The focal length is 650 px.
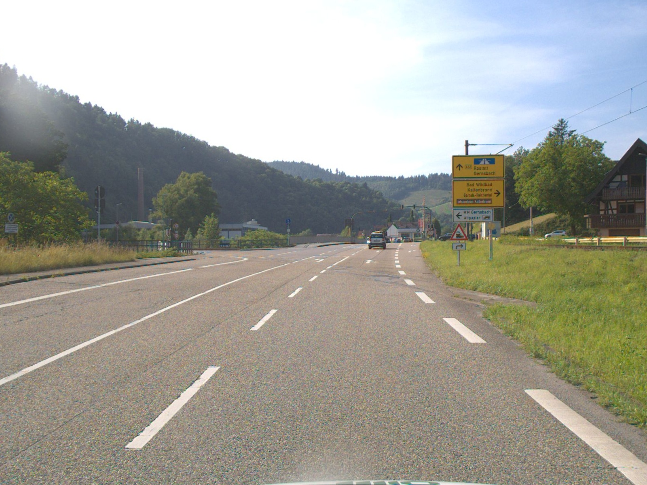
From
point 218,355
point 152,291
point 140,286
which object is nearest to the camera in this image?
point 218,355

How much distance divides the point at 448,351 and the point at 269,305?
574 centimetres

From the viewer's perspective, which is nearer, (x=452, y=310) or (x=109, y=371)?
(x=109, y=371)

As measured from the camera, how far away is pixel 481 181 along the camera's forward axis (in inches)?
1127

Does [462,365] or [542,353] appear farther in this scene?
[542,353]

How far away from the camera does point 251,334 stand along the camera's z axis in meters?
9.55

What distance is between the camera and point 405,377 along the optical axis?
22.2ft

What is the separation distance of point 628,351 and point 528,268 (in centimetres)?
1413

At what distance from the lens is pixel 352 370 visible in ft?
23.5

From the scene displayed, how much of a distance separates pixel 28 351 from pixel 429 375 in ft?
15.6

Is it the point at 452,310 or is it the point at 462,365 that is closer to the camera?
the point at 462,365

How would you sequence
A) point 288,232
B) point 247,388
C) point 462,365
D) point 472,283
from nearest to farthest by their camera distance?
1. point 247,388
2. point 462,365
3. point 472,283
4. point 288,232

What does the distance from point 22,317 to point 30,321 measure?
2.54 feet

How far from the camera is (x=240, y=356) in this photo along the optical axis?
7845 millimetres

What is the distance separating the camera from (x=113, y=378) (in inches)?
266

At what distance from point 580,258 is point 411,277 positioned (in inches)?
225

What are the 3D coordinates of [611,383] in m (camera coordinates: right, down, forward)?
(2.78, 1.30, 6.20)

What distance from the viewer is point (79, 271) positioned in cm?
2319

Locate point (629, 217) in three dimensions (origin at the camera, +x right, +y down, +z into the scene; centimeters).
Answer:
(2881, -226, 6017)

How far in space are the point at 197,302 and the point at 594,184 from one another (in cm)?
6951

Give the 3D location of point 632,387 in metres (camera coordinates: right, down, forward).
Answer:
(2.87, 1.29, 5.96)

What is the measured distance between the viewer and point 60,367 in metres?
7.02

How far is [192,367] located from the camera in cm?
728
